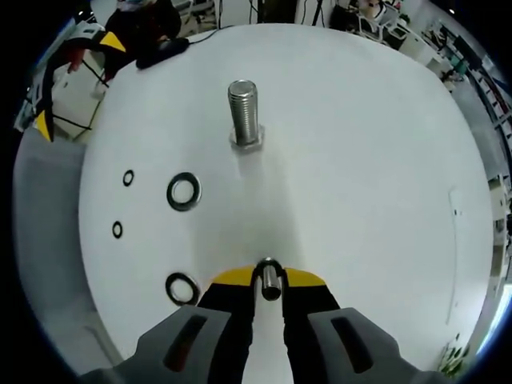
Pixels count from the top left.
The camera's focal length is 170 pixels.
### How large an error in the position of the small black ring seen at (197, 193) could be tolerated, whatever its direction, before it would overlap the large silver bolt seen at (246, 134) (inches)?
1.7

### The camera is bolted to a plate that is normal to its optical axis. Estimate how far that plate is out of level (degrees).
14

